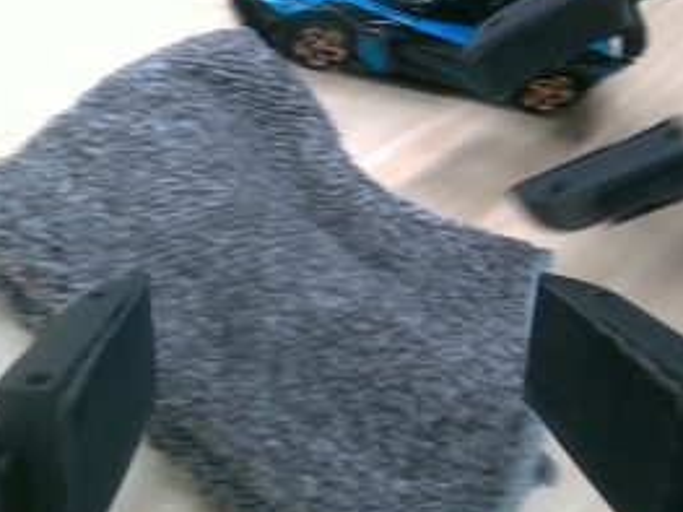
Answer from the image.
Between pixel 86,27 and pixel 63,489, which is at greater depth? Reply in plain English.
Of pixel 86,27 and pixel 63,489, the one sitting further away is pixel 86,27.
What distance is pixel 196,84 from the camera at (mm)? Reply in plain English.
Measured from the camera, pixel 196,84 is 151 millimeters away.
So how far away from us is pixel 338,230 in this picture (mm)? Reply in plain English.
Pixel 338,230 has a depth from the camera of 158 millimeters.
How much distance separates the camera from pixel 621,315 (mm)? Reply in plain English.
Pixel 621,315 sits 85 millimeters from the camera.
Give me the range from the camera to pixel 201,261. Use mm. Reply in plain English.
From the lens, pixel 201,261 is about 129 millimeters away.
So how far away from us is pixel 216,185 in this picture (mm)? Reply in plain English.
The camera sees pixel 216,185 at a depth of 145 millimeters.
